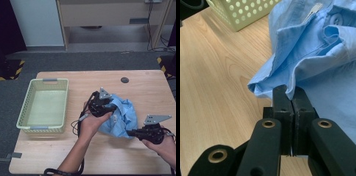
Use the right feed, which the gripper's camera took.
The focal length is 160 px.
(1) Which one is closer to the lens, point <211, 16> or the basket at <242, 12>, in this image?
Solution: The basket at <242, 12>
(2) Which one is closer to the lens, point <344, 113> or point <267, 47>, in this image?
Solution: Point <344, 113>
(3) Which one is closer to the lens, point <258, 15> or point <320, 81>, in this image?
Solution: Point <320, 81>
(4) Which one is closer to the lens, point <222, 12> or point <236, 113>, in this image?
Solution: Point <236, 113>
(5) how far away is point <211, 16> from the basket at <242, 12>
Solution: 6.1 in
